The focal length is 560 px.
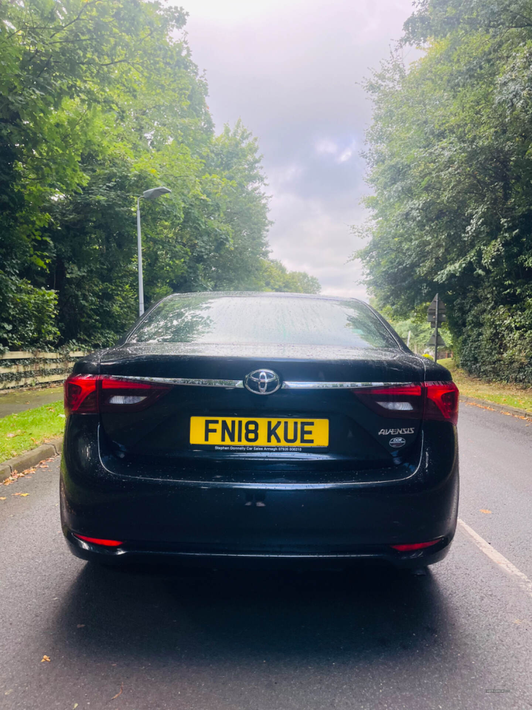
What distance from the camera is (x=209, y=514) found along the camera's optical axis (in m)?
2.33

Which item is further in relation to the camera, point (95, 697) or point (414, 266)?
point (414, 266)

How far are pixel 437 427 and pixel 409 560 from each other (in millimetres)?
600

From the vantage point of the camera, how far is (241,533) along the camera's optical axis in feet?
7.68

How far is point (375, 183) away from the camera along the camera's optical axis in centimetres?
2639

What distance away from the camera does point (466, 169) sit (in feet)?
50.3

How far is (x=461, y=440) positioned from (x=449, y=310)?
54.9 ft

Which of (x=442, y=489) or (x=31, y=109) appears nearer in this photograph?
(x=442, y=489)

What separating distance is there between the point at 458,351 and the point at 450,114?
34.8ft

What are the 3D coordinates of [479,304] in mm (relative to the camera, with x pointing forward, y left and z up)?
(20703, -7921, 1855)

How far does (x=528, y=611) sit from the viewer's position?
2.82 metres

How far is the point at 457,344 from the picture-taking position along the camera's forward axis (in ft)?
79.5

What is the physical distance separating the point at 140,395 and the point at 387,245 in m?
23.3

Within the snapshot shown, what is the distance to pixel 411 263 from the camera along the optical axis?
2289 centimetres

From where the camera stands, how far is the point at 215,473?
7.86 ft

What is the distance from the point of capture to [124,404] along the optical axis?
7.98ft

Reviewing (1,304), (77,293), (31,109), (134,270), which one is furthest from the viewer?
(134,270)

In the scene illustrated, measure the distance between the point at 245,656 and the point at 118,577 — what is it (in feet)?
3.63

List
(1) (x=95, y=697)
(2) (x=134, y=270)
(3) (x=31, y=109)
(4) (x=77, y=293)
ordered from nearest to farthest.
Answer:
(1) (x=95, y=697), (3) (x=31, y=109), (4) (x=77, y=293), (2) (x=134, y=270)

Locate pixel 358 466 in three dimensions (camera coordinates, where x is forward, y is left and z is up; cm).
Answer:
(243, -40, -48)

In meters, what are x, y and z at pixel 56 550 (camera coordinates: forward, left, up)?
(3.62, 1.35, -1.26)

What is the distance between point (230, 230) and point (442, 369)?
26374 mm

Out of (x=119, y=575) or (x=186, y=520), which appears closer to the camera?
(x=186, y=520)
